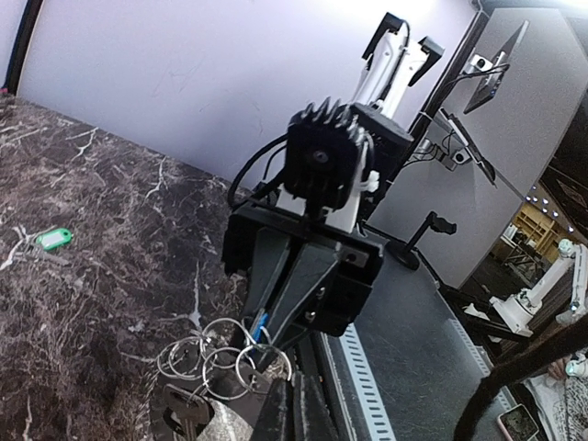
**Question:** How far into the scene is the spot at (82, 106), counting from the camera?
A. 79.0 inches
B. 141.8 inches
C. 24.5 inches
D. 44.0 inches
**Answer:** C. 24.5 inches

**Question:** The spot at (167, 49) nearer to the lens than the spot at (553, 217)?
A. No
B. Yes
**Answer:** B. Yes

**Question:** camera to the spot at (356, 244) distance pls
A. 3.3 inches
B. 7.5 inches
C. 2.2 inches
D. 5.0 inches
**Answer:** B. 7.5 inches

**Question:** Which is at a greater distance from the camera, the spot at (285, 168) or the spot at (370, 185)?
A. the spot at (285, 168)
B. the spot at (370, 185)
**Answer:** B. the spot at (370, 185)

